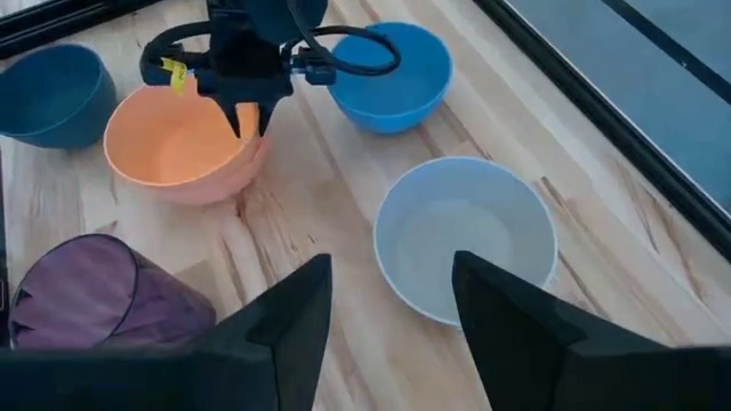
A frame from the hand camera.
The camera sees the surface at 620,320 at a depth of 14 in.
The camera sees the surface at 577,49 at a depth of 62 in.
In this image, the depth of the surface at 521,225 is roughly 15 in.
The distance between the lens and the surface at 618,30 is 63 in.
A string stretched from the surface at 577,49 to the surface at 244,285 would measure 68 in.
The distance from the camera to the surface at 663,87 is 58 in.
